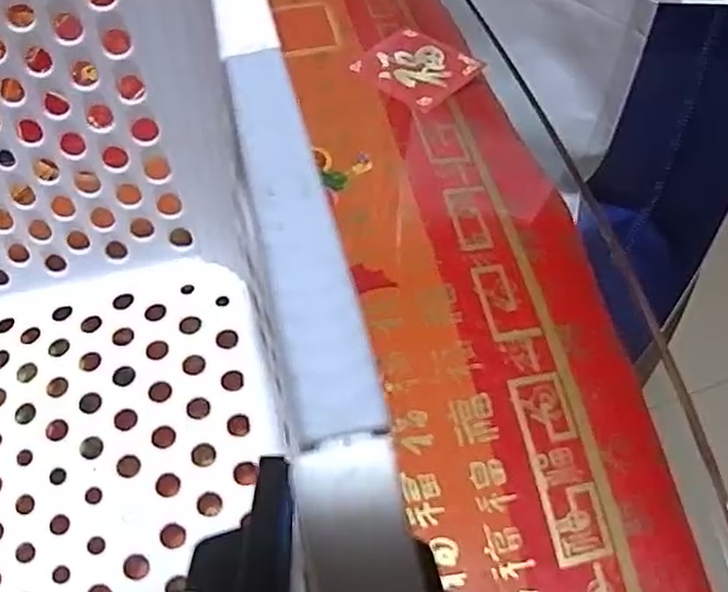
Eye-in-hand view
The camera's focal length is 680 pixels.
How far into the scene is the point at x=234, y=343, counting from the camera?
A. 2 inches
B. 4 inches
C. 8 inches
C
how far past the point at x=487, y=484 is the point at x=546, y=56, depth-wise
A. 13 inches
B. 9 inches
B
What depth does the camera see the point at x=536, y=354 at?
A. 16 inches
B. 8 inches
B
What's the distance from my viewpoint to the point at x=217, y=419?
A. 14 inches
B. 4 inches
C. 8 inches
C
